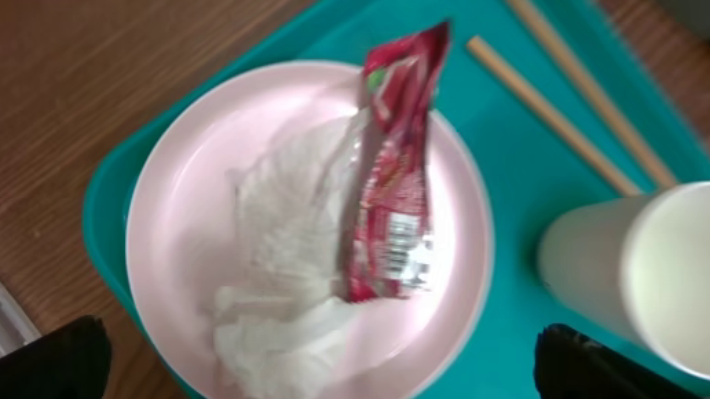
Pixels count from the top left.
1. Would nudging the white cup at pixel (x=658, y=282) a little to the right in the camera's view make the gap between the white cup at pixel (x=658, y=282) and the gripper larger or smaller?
larger
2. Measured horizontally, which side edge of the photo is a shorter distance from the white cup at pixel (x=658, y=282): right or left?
right
